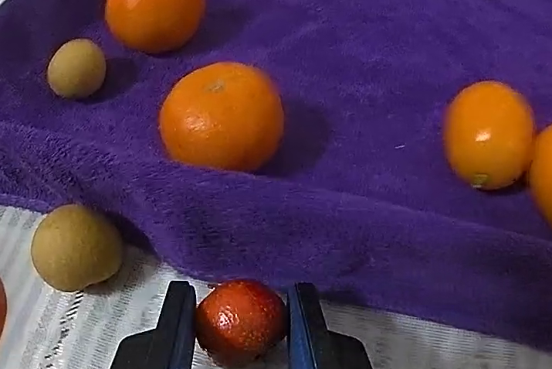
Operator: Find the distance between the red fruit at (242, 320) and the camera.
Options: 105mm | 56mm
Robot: 105mm
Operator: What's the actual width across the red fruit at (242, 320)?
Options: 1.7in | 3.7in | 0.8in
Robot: 0.8in
